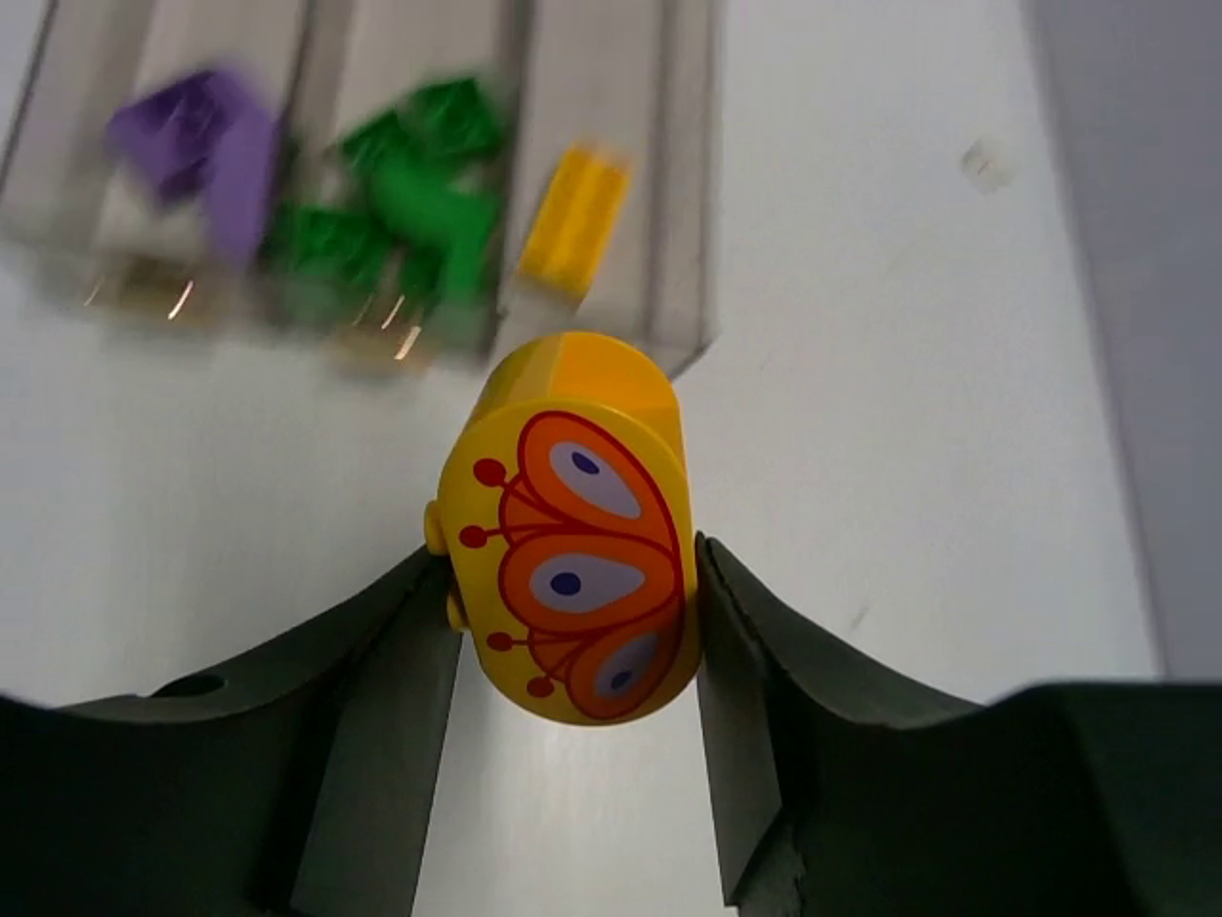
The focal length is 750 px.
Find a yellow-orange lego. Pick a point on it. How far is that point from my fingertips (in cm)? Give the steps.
Where the fingertips would meet: pixel (579, 553), depth ≈ 14.9 cm
Yellow-orange lego: pixel (562, 256), depth ≈ 31.7 cm
Forward = object depth - fingertip depth = 31.7 - 14.9 = 16.8 cm
Right of the fingertips ≈ -1.5 cm
Down from the fingertips ≈ -10.7 cm
Total distance = sqrt(forward^2 + right^2 + down^2) = sqrt(16.8^2 + (-1.5)^2 + (-10.7)^2) = 20.0 cm
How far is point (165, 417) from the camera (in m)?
0.29
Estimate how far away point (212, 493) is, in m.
0.29
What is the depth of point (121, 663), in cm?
26.8
